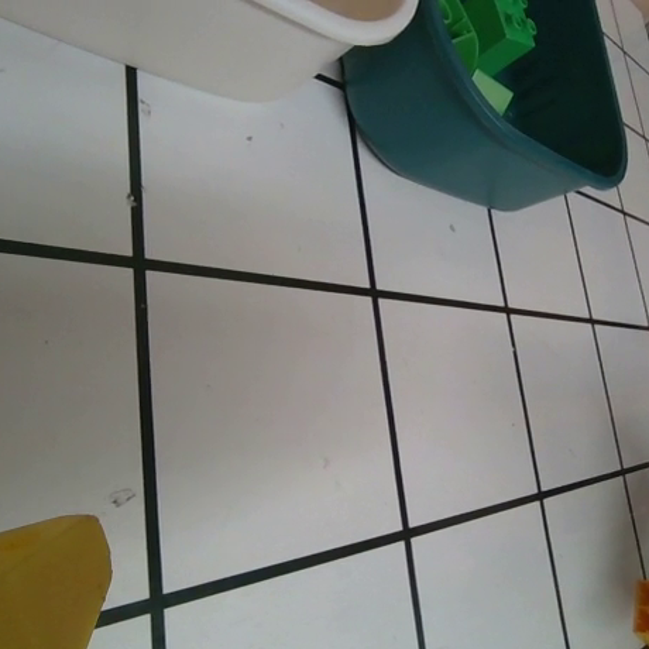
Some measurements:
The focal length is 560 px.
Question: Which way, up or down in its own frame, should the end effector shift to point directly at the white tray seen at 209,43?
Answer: up

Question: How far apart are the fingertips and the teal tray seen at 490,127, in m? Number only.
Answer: 0.172

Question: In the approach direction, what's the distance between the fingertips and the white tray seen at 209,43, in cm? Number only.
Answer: 12.4

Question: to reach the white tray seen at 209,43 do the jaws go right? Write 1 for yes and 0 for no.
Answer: 0

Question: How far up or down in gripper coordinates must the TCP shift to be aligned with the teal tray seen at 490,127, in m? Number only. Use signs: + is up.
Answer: 0.051

